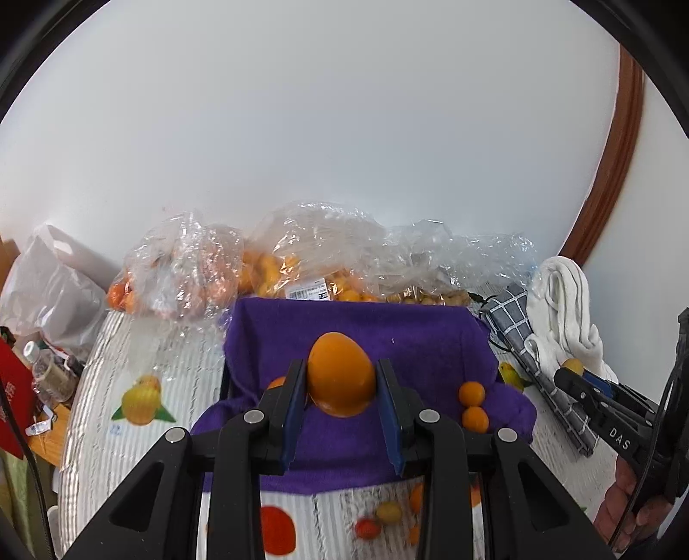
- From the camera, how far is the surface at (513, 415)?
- About 24.6 centimetres
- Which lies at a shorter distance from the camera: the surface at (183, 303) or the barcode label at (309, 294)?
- The surface at (183, 303)
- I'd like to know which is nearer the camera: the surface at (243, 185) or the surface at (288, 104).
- The surface at (288, 104)
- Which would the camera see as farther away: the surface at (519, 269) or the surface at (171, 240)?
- The surface at (519, 269)
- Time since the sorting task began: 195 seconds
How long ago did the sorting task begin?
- The sorting task began 195 seconds ago.
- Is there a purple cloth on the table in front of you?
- Yes, there is.
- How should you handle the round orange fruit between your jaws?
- Grip it gently so it doesn't bruise.
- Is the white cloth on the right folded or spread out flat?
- Bunched up and loosely folded.
